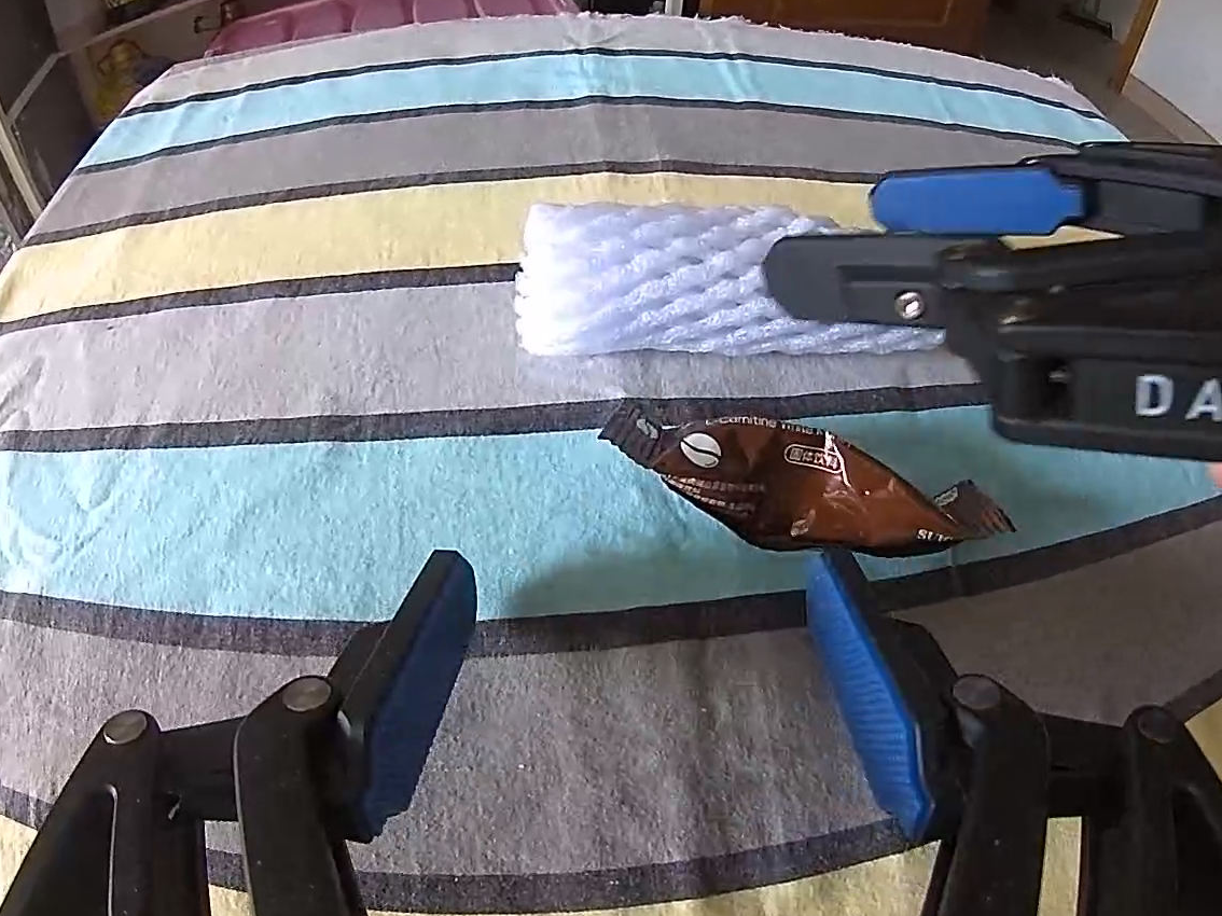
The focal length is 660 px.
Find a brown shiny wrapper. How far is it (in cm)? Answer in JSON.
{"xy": [788, 483], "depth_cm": 13.1}
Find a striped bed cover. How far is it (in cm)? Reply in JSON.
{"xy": [242, 380], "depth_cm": 15.4}
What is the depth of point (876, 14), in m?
1.162
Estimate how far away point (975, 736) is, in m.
0.066
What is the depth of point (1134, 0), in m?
2.189
